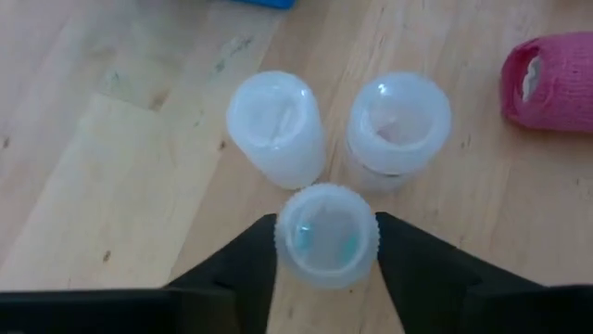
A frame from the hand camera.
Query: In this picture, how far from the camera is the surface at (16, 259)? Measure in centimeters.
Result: approximately 16.4 cm
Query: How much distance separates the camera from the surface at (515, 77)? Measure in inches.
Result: approximately 5.7 in
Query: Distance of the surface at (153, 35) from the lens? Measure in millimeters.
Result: approximately 189 mm
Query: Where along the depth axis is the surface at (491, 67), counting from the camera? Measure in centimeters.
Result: approximately 16.0 cm
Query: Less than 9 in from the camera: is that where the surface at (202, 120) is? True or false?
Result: true
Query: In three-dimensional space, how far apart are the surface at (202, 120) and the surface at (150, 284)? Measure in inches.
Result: approximately 3.6 in
